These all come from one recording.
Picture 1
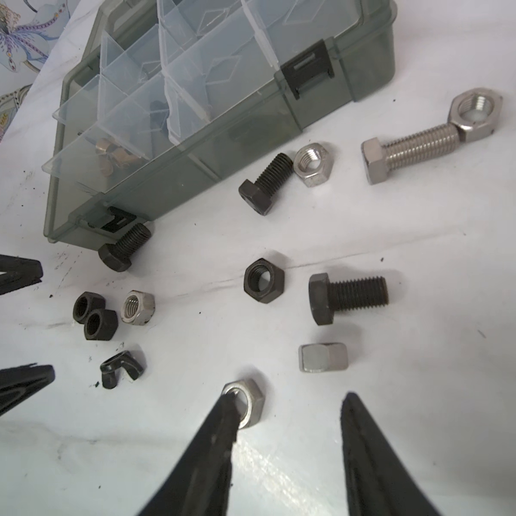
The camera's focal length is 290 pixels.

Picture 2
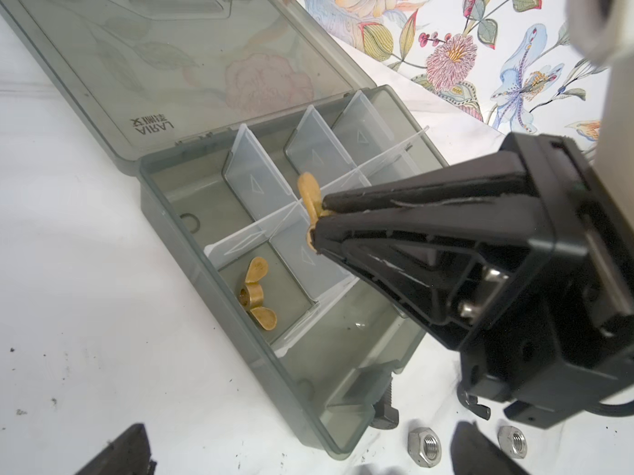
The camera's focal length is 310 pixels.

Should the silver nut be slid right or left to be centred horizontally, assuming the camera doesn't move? left
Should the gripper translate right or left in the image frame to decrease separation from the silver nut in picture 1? right
